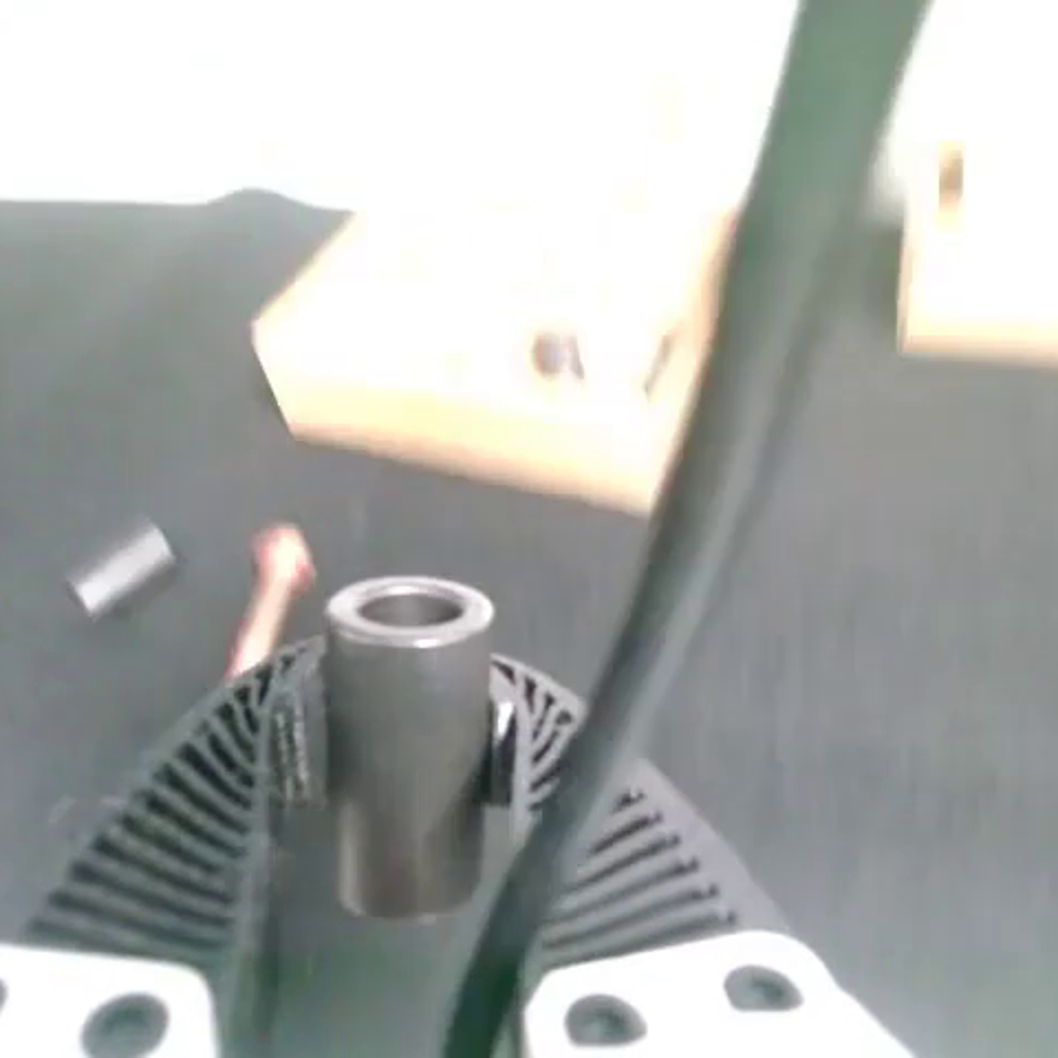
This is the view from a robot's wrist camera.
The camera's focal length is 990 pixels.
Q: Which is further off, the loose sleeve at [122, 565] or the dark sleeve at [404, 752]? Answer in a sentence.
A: Out of the loose sleeve at [122, 565] and the dark sleeve at [404, 752], the one further from the camera is the loose sleeve.
